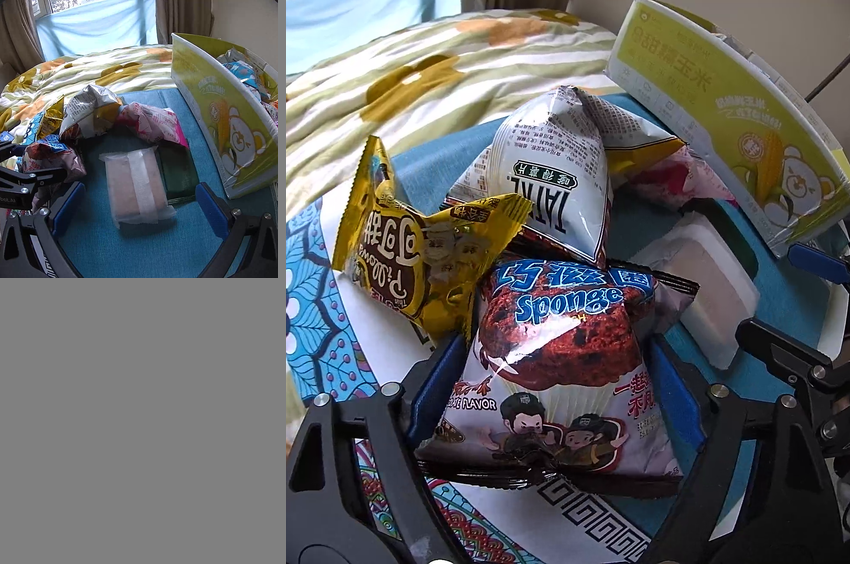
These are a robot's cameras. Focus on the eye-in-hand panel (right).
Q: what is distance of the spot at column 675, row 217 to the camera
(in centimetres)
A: 19.9 cm
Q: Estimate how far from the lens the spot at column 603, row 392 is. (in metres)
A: 0.078 m
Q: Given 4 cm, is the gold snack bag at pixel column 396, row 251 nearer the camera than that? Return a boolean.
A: false
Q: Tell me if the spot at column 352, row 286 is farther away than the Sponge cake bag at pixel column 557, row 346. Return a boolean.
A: true
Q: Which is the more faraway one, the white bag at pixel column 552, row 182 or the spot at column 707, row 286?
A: the spot at column 707, row 286
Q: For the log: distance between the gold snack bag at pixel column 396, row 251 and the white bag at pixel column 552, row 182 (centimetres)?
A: 7.0 cm
